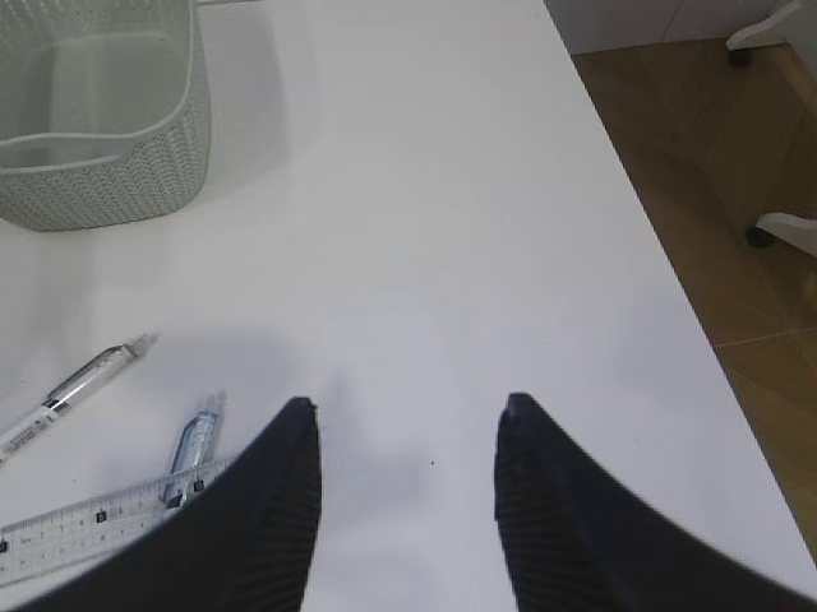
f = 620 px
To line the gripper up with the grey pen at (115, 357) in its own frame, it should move 16.0 centimeters to the left and 11.3 centimeters down.
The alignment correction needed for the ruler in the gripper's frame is 15.9 centimeters to the left and 17.2 centimeters down.
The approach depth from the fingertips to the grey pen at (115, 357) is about 21.2 centimeters.
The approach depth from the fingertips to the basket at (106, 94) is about 38.1 centimeters.
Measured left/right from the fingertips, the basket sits 21.0 centimeters to the left.
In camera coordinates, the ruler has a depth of 31.7 centimeters.
